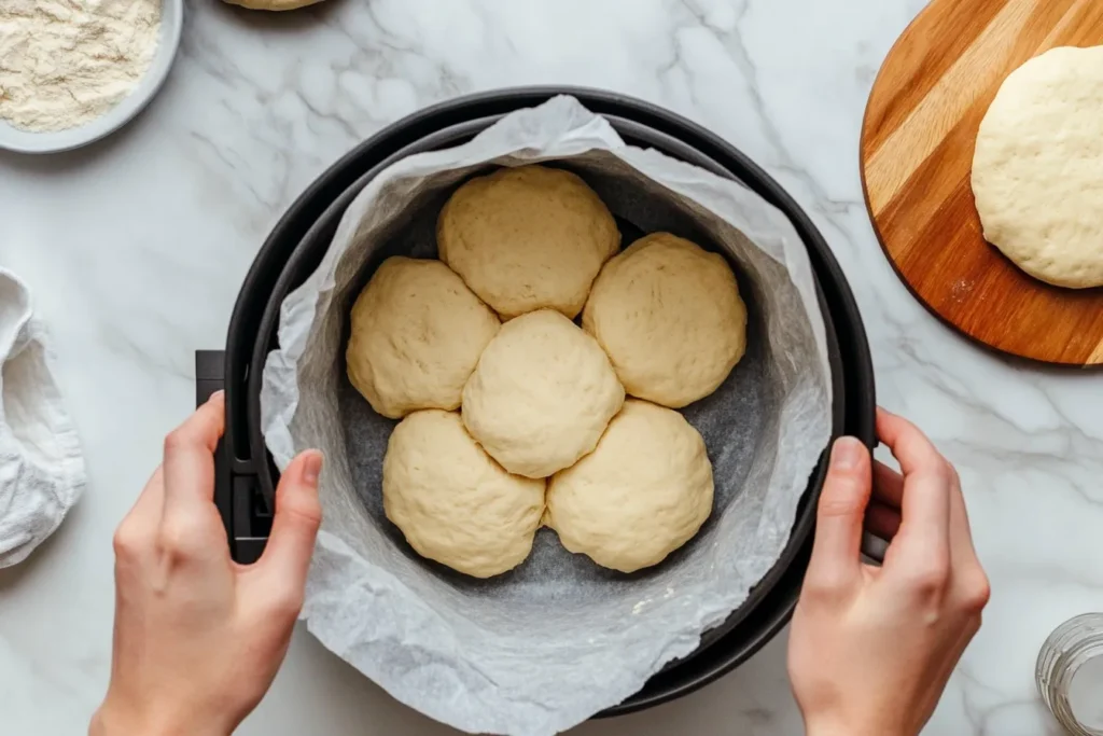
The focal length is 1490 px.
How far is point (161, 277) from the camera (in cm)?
63.4
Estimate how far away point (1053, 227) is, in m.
0.614
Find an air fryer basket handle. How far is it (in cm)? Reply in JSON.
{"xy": [228, 480], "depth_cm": 53.5}
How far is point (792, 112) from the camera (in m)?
0.631
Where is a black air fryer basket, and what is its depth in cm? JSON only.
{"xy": [445, 133], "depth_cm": 53.0}
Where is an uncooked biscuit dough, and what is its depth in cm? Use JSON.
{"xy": [527, 238], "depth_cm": 60.4}
